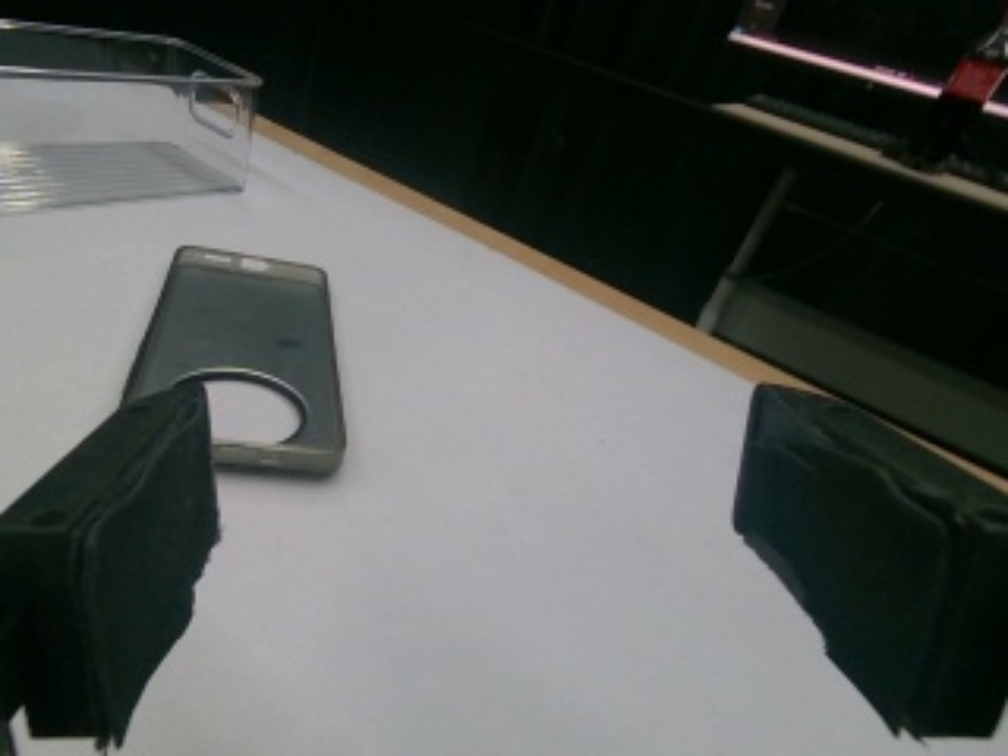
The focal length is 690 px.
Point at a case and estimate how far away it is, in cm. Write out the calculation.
Location: (237, 360)
Edge pixels: (141, 345), (340, 378)
Apparent size = sqrt((340 - 141)^2 + (378 - 345)^2) = 202 px
Real size: about 8.4 cm
Distance = focal length * real size / apparent size = 690 * 8.4 / 202 = 28.7 cm
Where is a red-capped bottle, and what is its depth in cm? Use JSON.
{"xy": [984, 61], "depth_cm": 102.2}
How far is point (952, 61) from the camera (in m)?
1.293
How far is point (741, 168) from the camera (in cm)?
156.6
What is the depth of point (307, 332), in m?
0.325
